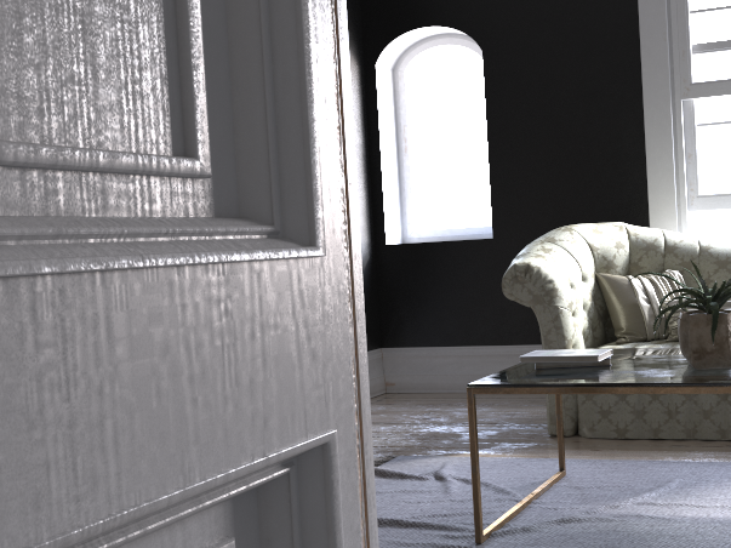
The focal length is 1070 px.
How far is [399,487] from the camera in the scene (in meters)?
4.69

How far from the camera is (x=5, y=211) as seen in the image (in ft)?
2.25

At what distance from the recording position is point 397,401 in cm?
738

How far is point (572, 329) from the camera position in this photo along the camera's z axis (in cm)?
566

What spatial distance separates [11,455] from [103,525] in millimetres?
87

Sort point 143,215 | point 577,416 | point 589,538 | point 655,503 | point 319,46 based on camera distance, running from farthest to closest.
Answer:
point 577,416, point 655,503, point 589,538, point 319,46, point 143,215

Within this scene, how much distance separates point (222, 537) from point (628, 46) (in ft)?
21.8

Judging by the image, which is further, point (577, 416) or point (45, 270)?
point (577, 416)

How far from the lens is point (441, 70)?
7972 mm

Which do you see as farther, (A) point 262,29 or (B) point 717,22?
(B) point 717,22

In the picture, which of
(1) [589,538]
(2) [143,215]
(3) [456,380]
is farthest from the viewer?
(3) [456,380]

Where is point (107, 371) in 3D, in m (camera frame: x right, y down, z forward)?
(-0.16, 0.06, 0.70)

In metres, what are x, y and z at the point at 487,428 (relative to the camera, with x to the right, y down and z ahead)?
(0.70, 0.88, 6.06)

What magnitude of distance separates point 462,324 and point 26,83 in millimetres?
6991

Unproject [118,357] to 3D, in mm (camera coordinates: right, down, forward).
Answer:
(-159, 54, 709)

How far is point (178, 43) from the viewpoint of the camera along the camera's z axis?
0.86 metres

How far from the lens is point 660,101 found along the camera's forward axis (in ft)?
22.3

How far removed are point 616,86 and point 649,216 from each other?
0.89 m

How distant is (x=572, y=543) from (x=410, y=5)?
196 inches

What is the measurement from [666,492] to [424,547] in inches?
44.2

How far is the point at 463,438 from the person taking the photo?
5.81m

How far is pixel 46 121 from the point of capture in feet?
2.38
